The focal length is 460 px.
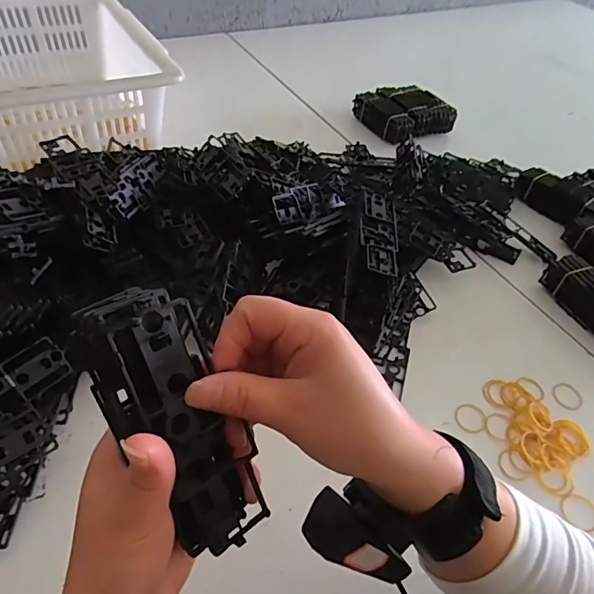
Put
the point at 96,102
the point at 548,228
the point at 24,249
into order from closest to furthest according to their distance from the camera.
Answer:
the point at 24,249, the point at 548,228, the point at 96,102

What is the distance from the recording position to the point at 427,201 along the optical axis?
653mm

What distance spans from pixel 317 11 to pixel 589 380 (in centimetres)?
112.8

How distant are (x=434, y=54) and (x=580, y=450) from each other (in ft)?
4.234

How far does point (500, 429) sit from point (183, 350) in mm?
357

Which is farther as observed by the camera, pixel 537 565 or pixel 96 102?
pixel 96 102

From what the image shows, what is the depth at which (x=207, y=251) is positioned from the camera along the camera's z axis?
50.5 cm

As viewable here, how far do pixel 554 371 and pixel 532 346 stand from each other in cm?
3.7

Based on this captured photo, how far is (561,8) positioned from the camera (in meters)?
1.249

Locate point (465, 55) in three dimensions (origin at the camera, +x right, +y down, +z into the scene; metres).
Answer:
(0.505, -0.725, 1.388)

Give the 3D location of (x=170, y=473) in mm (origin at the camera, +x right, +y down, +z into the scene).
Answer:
(-51, 71, 187)

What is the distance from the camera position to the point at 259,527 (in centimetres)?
36.9

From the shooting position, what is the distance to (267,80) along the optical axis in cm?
97.7

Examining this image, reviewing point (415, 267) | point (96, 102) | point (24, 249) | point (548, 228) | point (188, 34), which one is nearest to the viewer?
point (24, 249)

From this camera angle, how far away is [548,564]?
255 millimetres

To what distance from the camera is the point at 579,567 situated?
262 millimetres

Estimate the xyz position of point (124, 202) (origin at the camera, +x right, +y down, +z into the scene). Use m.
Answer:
(-0.187, -0.103, 0.503)

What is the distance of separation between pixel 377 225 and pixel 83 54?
0.673m

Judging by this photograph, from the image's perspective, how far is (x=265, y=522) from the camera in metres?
0.370

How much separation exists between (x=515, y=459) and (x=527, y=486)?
0.079 feet

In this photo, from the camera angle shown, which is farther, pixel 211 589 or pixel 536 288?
pixel 536 288

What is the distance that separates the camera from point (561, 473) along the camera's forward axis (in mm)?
414

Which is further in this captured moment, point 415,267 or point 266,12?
point 266,12
